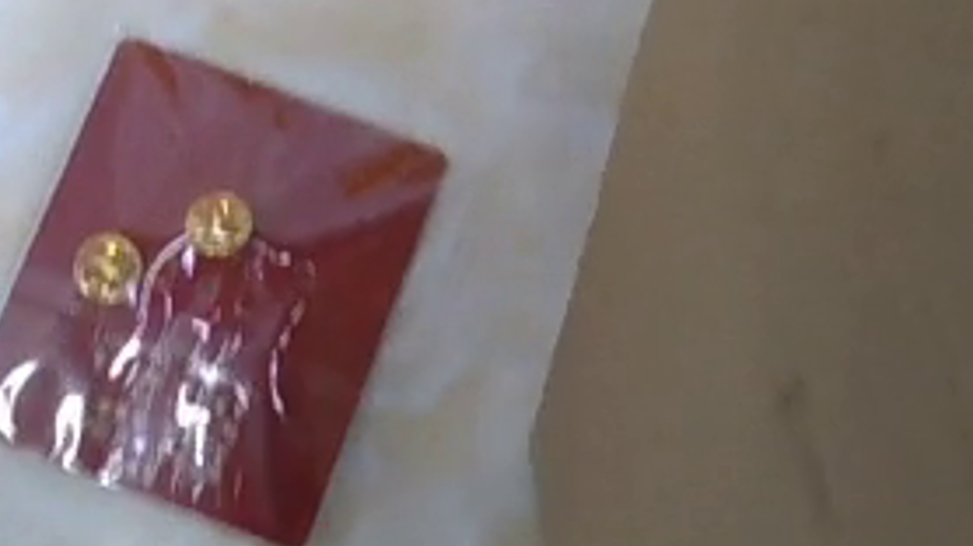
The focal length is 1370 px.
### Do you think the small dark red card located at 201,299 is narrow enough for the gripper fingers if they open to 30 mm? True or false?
False

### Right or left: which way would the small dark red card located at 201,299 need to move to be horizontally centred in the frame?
right

